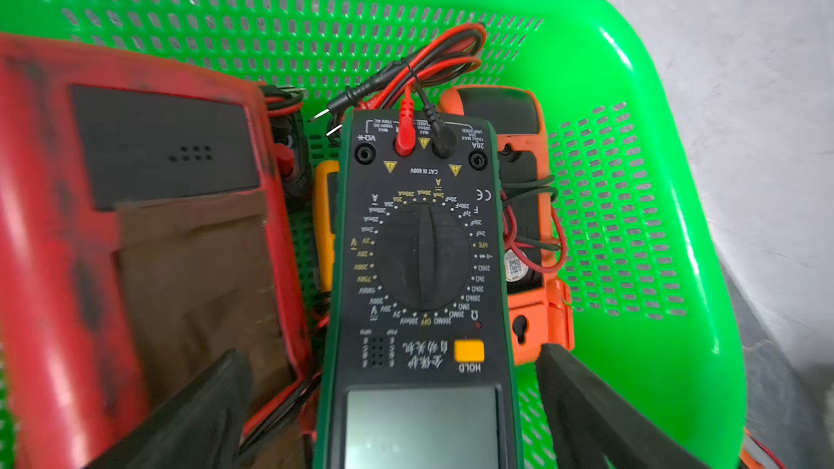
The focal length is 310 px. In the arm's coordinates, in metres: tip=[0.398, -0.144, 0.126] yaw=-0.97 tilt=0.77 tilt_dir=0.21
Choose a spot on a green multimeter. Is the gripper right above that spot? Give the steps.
Green multimeter: at (423, 255)
Where the gripper would land: (364, 343)
Offset right in the image ≈ 0.023 m
Offset up in the image ≈ 0.034 m
Image right, in the arm's axes = (cos(yaw), sin(yaw)) = (cos(-0.97), sin(-0.97)) = (0.565, -0.825)
Image up, in the arm's axes = (-sin(yaw), cos(yaw)) = (0.825, 0.565)
Move = offset right × image right + offset up × image up = 0.023 × (0.565, -0.825) + 0.034 × (0.825, 0.565) = (0.041, 0.000) m
Target = tip + move = (0.398, -0.144) + (0.041, 0.000) = (0.439, -0.144) m
Length of the move = √(0.041² + 0.000²) = 0.041 m
Lined up (within 0.02 m)? 0.041 ≥ 0.02, so no
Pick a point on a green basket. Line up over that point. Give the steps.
Green basket: at (644, 88)
Where the gripper would land: (364, 343)
Offset right in the image ≈ 0.171 m
Offset up in the image ≈ 0.131 m
Image right, in the arm's axes = (cos(yaw), sin(yaw)) = (cos(-0.97), sin(-0.97)) = (0.565, -0.825)
Image up, in the arm's axes = (-sin(yaw), cos(yaw)) = (0.825, 0.565)
Move = offset right × image right + offset up × image up = 0.171 × (0.565, -0.825) + 0.131 × (0.825, 0.565) = (0.205, -0.067) m
Target = tip + move = (0.398, -0.144) + (0.205, -0.067) = (0.603, -0.211) m
Length of the move = √(0.205² + (-0.067)²) = 0.216 m
Lined up before moving (within 0.02 m)? 0.216 ≥ 0.02, so no
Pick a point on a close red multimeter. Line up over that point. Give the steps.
Close red multimeter: at (40, 226)
Where the gripper would land: (364, 343)
Offset right in the image ≈ -0.093 m
Offset up in the image ≈ 0.037 m
Image right, in the arm's axes = (cos(yaw), sin(yaw)) = (cos(-0.97), sin(-0.97)) = (0.565, -0.825)
Image up, in the arm's axes = (-sin(yaw), cos(yaw)) = (0.825, 0.565)
Move = offset right × image right + offset up × image up = -0.093 × (0.565, -0.825) + 0.037 × (0.825, 0.565) = (-0.022, 0.098) m
Target = tip + move = (0.398, -0.144) + (-0.022, 0.098) = (0.376, -0.046) m
Length of the move = √((-0.022)² + 0.098²) = 0.100 m
Lined up before moving (within 0.02 m)? 0.100 ≥ 0.02, so no
